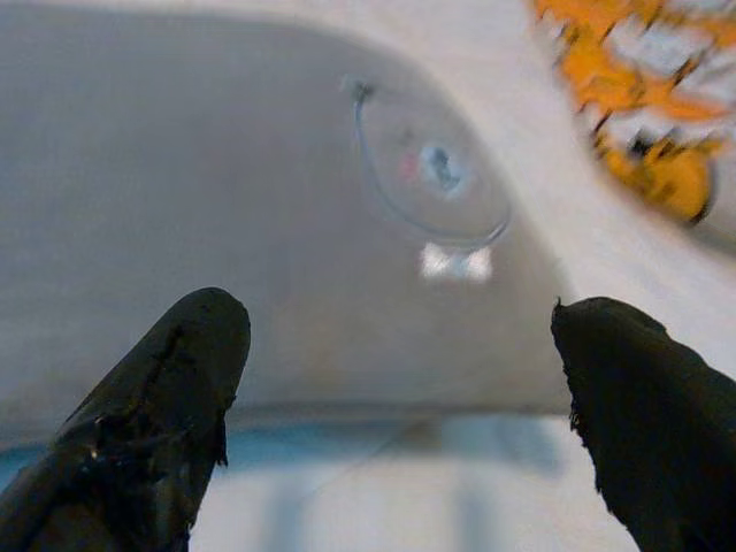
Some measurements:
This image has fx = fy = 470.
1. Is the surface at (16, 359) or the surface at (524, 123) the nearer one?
The surface at (16, 359).
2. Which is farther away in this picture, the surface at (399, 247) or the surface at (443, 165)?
The surface at (443, 165).
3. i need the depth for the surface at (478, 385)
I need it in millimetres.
About 166 millimeters.
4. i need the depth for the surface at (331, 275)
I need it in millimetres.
About 155 millimeters.
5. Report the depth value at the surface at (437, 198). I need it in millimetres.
About 178 millimeters.
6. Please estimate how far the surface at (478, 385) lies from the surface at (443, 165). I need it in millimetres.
About 87 millimeters.
